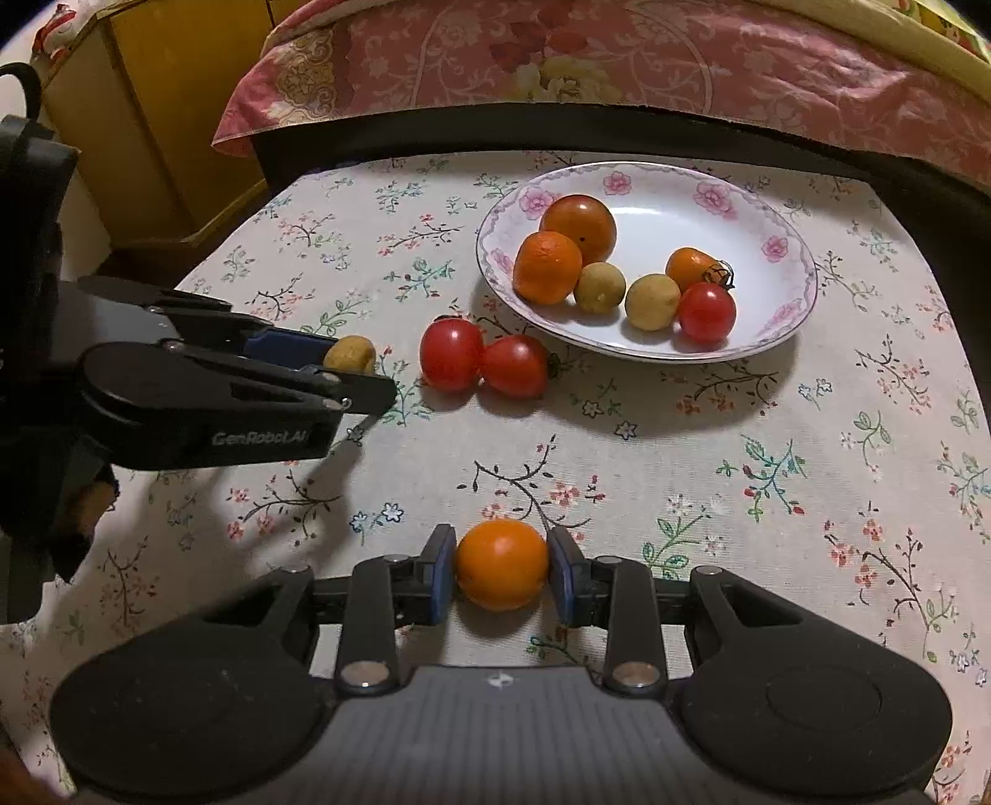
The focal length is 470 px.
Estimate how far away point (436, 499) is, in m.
0.19
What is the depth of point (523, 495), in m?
0.19
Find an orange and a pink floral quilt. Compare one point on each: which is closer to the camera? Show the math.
Orange: pixel (502, 564), depth: about 12.4 cm
Pink floral quilt: pixel (557, 56), depth: about 27.3 cm
Depths: 12.4 < 27.3
Closer to the camera: orange
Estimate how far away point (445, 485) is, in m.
0.19
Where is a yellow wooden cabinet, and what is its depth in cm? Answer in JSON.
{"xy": [166, 124], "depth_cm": 51.7}
